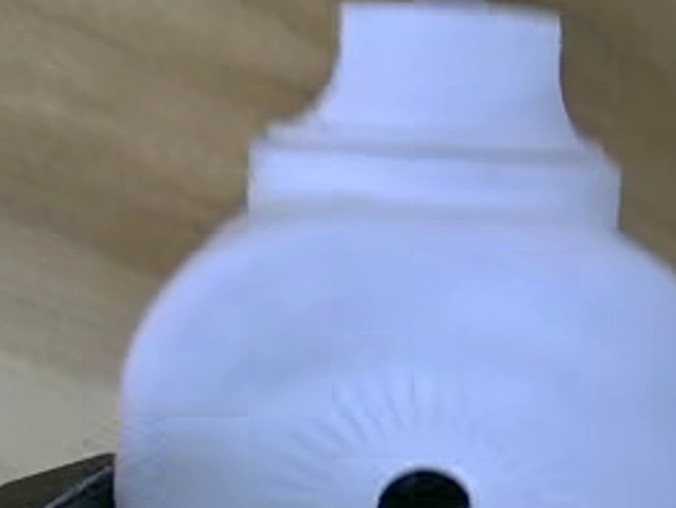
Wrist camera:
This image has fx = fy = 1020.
Depth to point column 480, row 286, please. (Unit: centimeters) Answer: 8.5
Can you estimate how far point column 91, row 265 is from the mosquito repellent heater at column 431, row 506? (Unit: centimeters) Answer: 5.8
Find the distance between the mosquito repellent heater at column 431, row 506 and the camera. (Unit: centimeters) Answer: 8.9
Need the closer of point column 353, row 32 and point column 91, row 265 to the camera. Answer: point column 353, row 32
Is point column 37, row 405 farther from the camera than point column 283, row 418? Answer: yes
the camera and point column 568, row 239 less than 3.6 cm apart? Answer: no
Could you estimate how far point column 252, row 268 is from the camera? (Unit: centimeters) Answer: 8.7
